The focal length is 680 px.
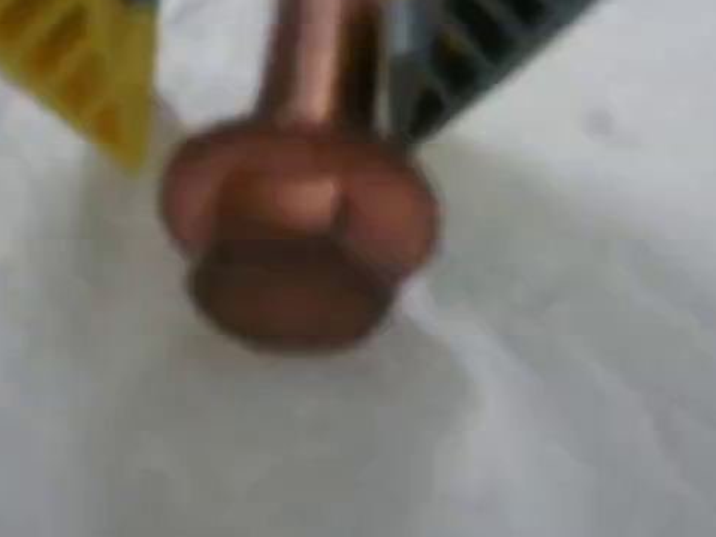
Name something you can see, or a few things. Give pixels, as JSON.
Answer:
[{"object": "white mat", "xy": [618, 379]}, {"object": "copper bolt", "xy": [296, 228]}]

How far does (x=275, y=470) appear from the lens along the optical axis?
0.446ft

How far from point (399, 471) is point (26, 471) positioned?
0.075 meters

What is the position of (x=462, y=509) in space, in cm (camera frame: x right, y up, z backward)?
(2.2, -5.0, -14.2)

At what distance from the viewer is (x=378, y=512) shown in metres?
0.141

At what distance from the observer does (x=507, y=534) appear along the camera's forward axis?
0.145 meters

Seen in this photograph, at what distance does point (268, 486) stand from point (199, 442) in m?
0.017

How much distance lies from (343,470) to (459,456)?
24mm

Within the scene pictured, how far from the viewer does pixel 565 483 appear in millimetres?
141

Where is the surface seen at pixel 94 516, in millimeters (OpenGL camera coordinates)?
(-54, -51, -140)

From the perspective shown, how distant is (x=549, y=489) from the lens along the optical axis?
14.1cm

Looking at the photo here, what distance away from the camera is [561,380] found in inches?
5.16

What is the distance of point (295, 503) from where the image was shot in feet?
0.457

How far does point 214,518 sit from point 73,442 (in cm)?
3.2

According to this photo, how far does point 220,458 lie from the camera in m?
0.135
